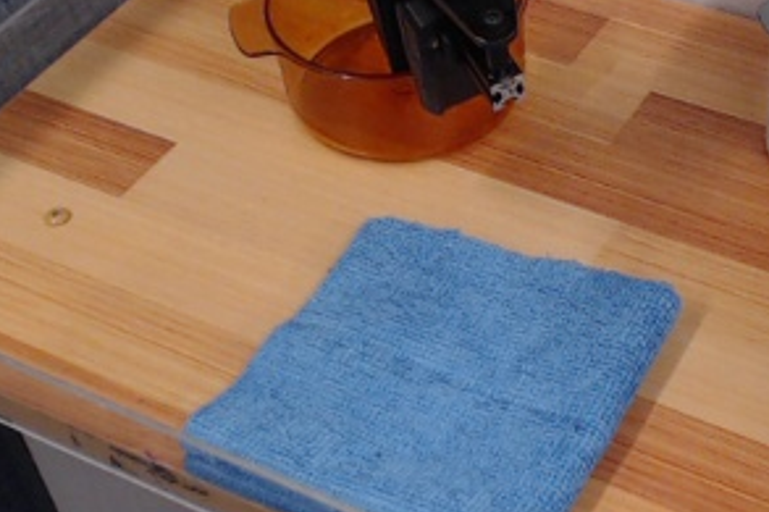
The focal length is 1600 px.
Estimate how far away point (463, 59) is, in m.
0.454
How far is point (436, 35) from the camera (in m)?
0.441
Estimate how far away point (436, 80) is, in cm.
45.6
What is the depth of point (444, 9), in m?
0.440
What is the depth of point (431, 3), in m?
0.442
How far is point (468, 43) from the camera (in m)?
0.439
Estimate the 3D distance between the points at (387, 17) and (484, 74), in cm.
6.8
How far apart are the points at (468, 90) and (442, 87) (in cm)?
2.0
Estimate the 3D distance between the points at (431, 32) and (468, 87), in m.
0.042
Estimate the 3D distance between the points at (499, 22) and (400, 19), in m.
0.083
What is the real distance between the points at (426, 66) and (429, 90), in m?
0.014
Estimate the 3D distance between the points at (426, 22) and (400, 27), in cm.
5.8
